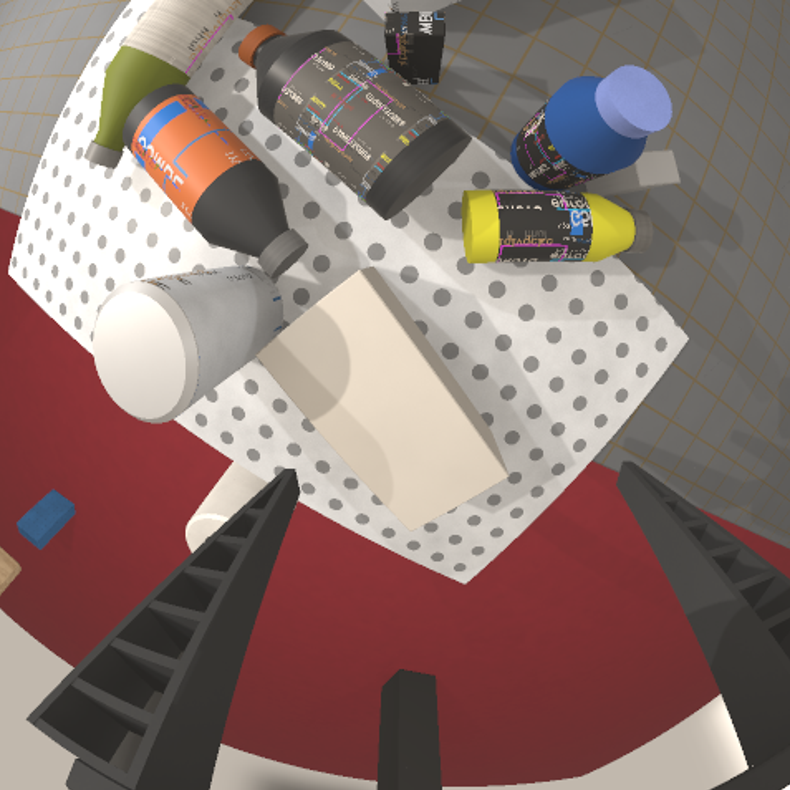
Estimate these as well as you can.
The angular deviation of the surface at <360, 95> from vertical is 83 degrees.
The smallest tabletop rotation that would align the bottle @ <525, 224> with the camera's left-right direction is 6 degrees.
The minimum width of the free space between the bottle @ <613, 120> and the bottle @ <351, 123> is 31 millimeters.
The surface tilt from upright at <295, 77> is 75 degrees.
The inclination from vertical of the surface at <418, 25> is 88 degrees.
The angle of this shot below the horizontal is 69 degrees.
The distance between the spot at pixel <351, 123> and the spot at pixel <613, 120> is 119 millimeters.
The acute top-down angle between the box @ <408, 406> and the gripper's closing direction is 56 degrees.
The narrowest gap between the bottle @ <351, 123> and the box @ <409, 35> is 5 millimeters.
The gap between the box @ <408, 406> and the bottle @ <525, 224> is 50 millimeters.
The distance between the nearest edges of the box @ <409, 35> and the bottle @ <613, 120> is 63 millimeters.
